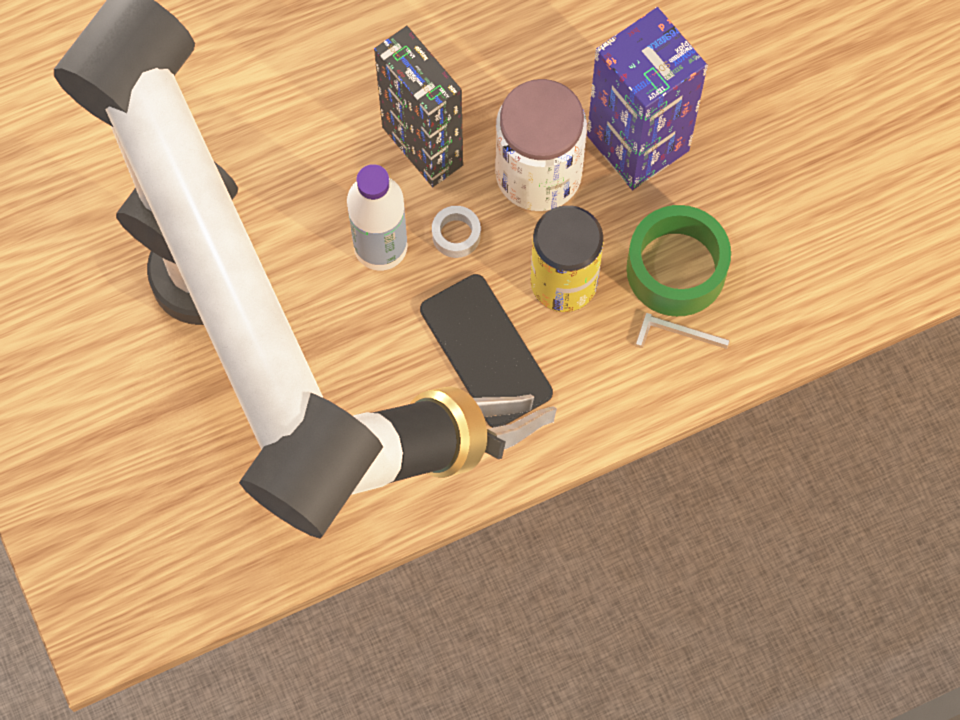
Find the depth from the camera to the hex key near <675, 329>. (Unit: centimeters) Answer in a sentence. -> Along the camera's viewing axis, the hex key near <675, 329> is 221 cm out.
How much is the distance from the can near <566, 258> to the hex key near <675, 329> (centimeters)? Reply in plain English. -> Straight-line distance, the can near <566, 258> to the hex key near <675, 329>: 16 cm.
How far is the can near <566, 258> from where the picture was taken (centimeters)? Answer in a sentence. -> As far as I can tell, the can near <566, 258> is 211 cm from the camera.
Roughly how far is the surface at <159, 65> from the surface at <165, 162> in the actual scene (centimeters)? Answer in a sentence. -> The Euclidean distance from the surface at <159, 65> to the surface at <165, 162> measures 8 cm.
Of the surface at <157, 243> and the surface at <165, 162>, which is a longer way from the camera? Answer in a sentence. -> Of the surface at <157, 243> and the surface at <165, 162>, the one sitting further away is the surface at <157, 243>.
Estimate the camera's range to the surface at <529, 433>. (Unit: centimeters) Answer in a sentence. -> Measured from the camera, the surface at <529, 433> is 189 cm away.
